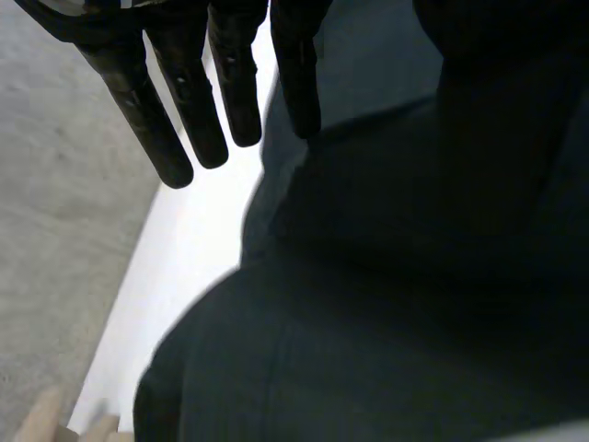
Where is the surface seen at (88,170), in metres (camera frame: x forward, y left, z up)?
(0.568, 0.327, 0.084)

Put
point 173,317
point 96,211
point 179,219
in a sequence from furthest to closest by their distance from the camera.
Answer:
1. point 96,211
2. point 179,219
3. point 173,317

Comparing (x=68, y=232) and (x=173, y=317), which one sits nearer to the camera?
(x=173, y=317)

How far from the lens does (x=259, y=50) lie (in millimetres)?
484

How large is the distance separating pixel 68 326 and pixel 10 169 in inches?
9.28

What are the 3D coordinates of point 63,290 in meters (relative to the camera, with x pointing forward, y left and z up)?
(0.520, 0.336, -0.097)

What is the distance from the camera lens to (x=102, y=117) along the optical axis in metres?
0.595

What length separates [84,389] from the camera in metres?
0.503

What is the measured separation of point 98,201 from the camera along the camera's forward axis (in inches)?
22.42

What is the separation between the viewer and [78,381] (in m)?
0.513

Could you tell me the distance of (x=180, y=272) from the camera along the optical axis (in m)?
0.384

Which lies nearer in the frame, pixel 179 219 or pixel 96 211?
pixel 179 219

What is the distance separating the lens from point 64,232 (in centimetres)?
53.3

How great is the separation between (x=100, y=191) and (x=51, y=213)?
0.075 m

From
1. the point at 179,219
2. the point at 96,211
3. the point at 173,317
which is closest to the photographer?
the point at 173,317

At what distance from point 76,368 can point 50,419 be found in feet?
0.635

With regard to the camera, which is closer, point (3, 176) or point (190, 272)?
point (190, 272)

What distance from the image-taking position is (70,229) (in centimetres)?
53.8

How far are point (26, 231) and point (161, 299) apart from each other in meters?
0.262

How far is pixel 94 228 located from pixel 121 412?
30.3 cm

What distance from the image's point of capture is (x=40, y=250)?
0.509 meters

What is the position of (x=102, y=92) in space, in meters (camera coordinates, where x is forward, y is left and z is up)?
(0.601, 0.323, 0.221)
